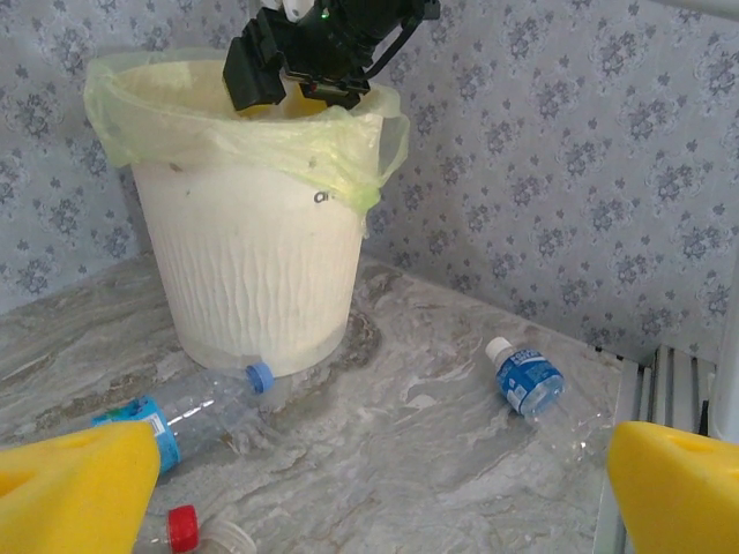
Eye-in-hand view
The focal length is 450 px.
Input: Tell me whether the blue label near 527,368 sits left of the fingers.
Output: no
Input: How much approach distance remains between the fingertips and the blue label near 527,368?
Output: around 33.8 cm
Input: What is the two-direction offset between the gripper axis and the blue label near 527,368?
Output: 16.2 cm to the right, 23.3 cm down
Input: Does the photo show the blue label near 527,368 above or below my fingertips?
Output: above
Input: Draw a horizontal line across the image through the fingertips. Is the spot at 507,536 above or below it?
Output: below
